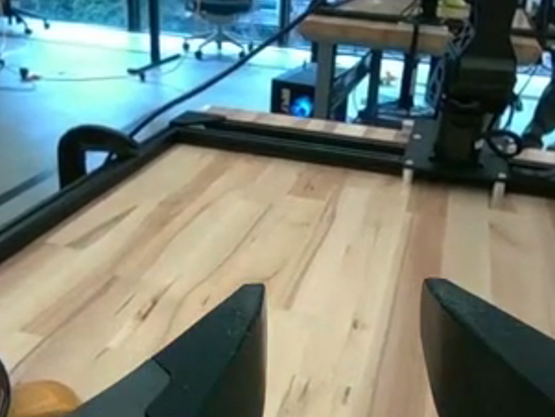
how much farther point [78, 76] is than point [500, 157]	3664 mm
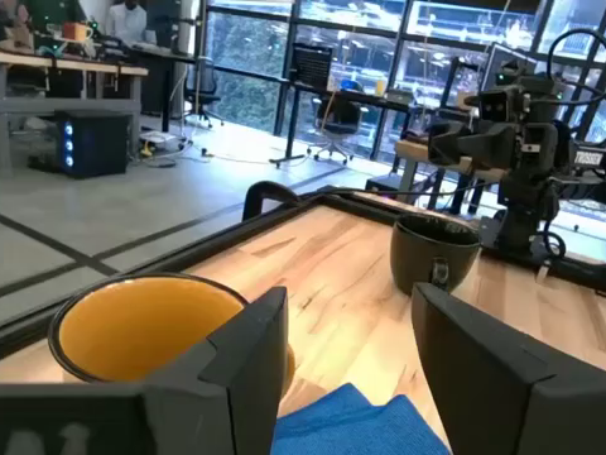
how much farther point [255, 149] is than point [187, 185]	1438 mm
